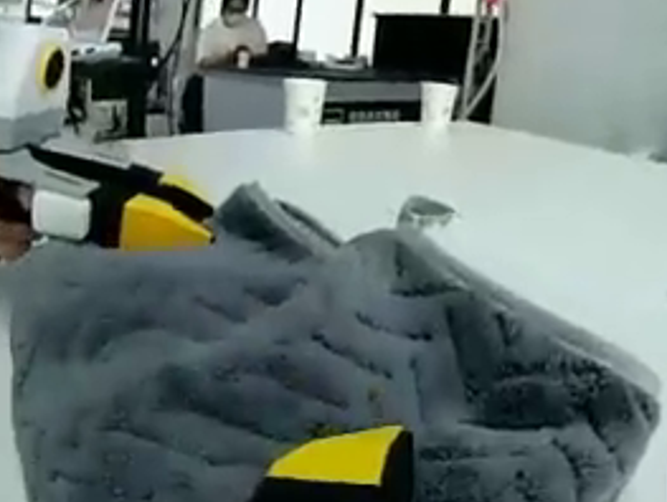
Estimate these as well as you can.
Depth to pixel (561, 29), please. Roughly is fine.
Depth: 227 cm.

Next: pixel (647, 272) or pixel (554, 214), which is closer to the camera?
It looks like pixel (647, 272) is nearer.

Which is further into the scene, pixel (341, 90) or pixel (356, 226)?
I'd go with pixel (341, 90).

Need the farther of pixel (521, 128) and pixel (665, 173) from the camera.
Pixel (521, 128).

